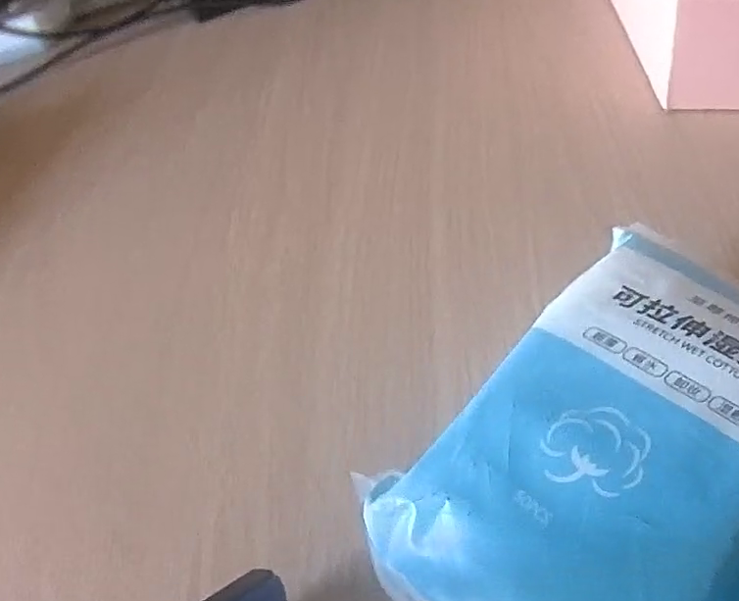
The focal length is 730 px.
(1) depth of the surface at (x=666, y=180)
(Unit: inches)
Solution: About 9.3in
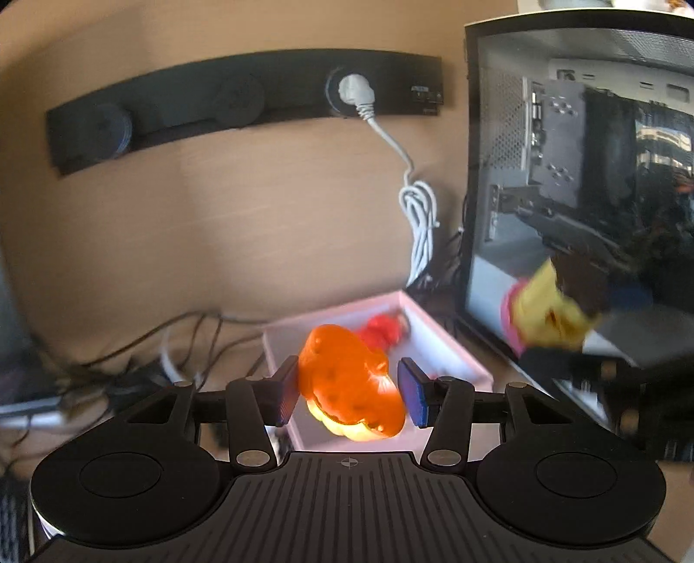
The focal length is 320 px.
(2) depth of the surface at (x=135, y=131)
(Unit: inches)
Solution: About 10.6in
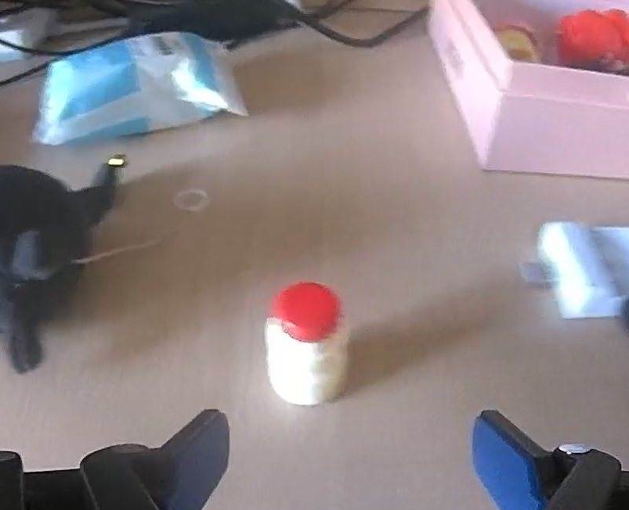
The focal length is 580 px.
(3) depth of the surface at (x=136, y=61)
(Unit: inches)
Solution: About 12.4in
